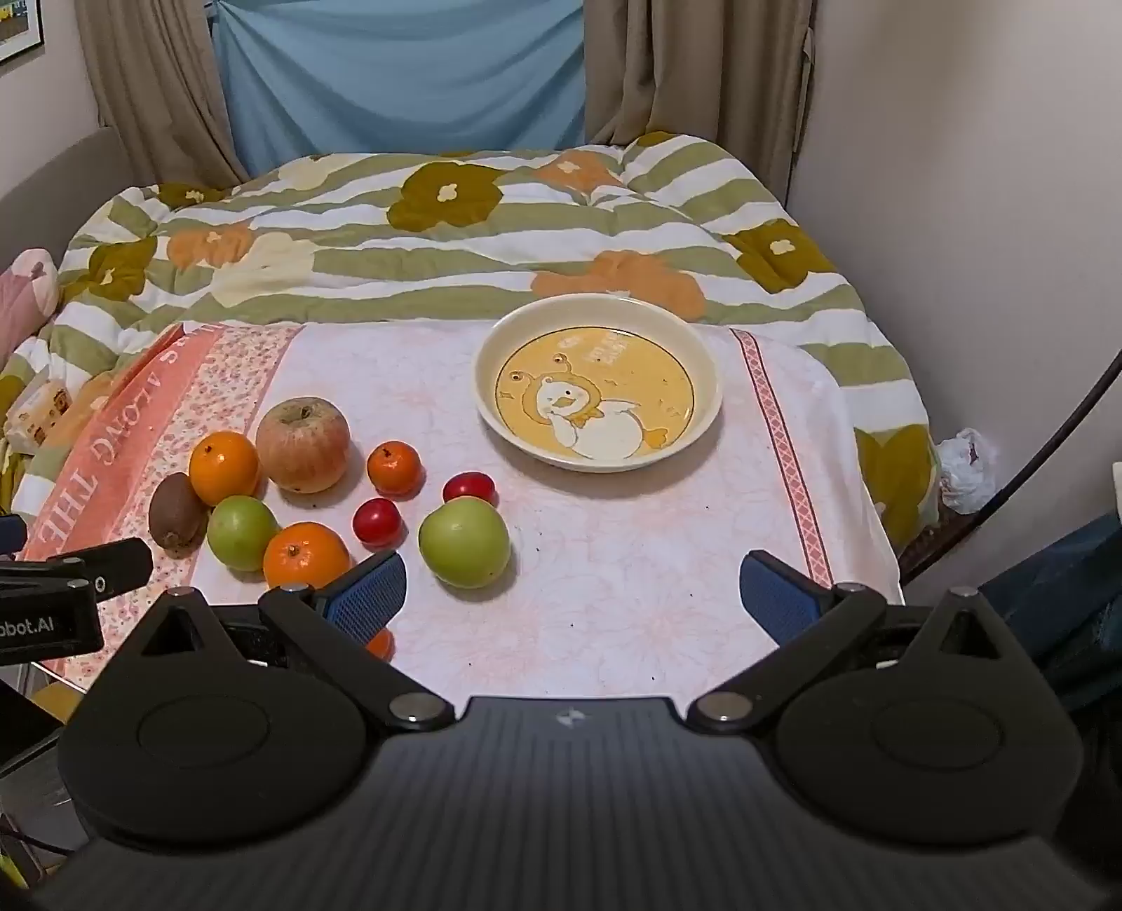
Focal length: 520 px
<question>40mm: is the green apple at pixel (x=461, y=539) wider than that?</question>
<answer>Yes</answer>
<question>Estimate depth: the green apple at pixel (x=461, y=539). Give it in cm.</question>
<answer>Roughly 29.1cm</answer>
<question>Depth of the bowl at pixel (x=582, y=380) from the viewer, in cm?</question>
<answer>Roughly 43.3cm</answer>
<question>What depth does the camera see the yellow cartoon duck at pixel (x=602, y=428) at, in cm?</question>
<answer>Roughly 39.8cm</answer>
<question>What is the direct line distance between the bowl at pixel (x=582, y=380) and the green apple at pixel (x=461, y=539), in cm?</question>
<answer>Roughly 19.0cm</answer>
